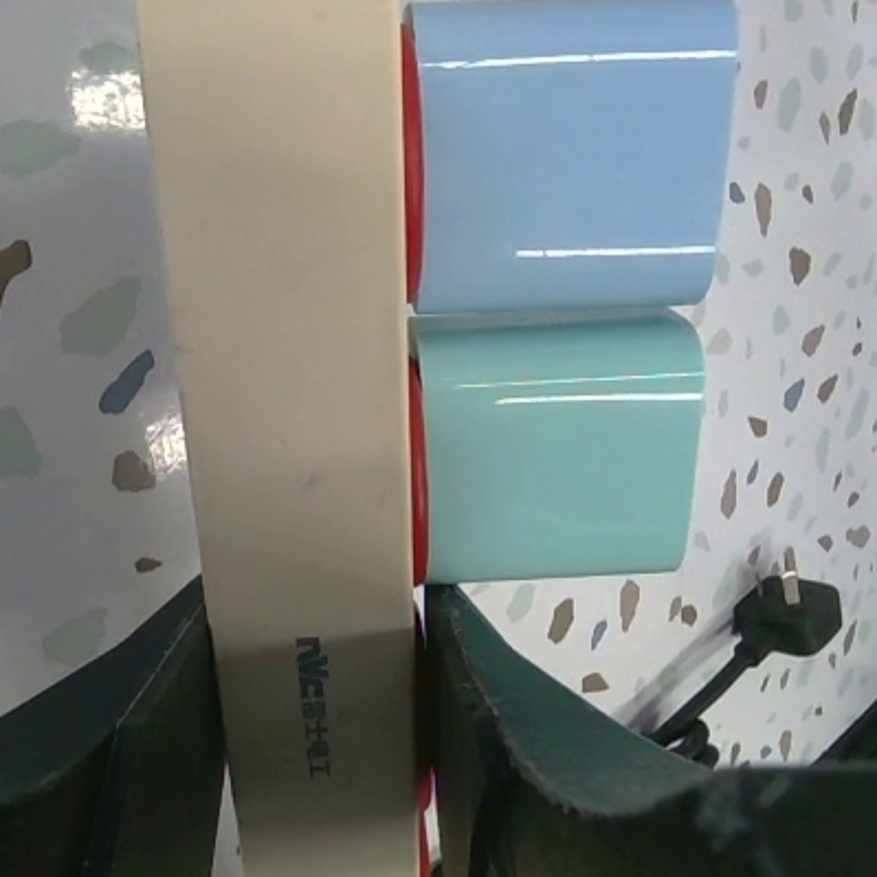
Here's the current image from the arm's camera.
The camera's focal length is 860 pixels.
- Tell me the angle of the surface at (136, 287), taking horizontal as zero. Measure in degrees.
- 0°
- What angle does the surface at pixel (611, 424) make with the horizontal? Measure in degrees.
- 33°
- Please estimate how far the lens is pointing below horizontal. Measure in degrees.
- 46°
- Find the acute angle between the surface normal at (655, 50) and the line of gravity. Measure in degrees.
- 35°
